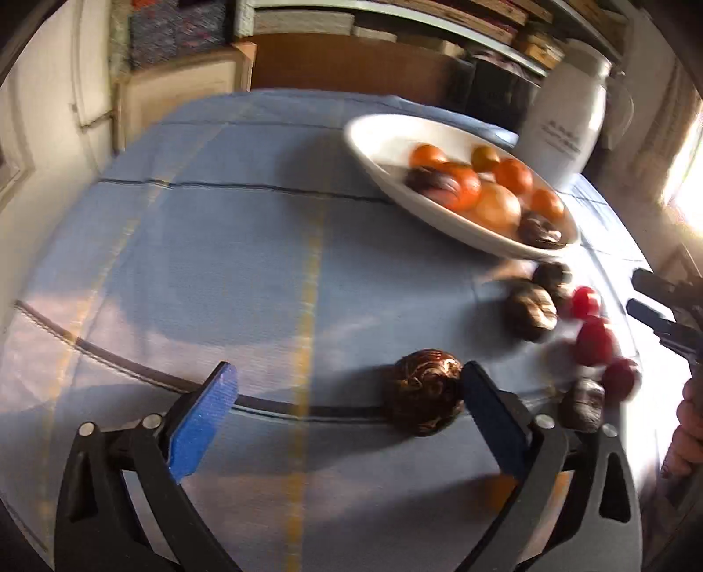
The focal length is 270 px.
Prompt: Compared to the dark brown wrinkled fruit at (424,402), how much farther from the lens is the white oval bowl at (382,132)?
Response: 16.5 centimetres.

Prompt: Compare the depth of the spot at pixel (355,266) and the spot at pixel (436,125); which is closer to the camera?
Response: The spot at pixel (355,266).

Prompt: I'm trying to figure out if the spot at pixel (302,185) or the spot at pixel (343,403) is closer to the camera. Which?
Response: The spot at pixel (343,403).

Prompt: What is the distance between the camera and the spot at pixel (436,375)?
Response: 10.7 centimetres.

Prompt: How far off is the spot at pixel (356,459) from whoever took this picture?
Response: 10.5 centimetres.

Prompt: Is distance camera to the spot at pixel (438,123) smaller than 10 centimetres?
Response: No.

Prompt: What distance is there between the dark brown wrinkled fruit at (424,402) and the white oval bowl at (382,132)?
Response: 28.0 centimetres.

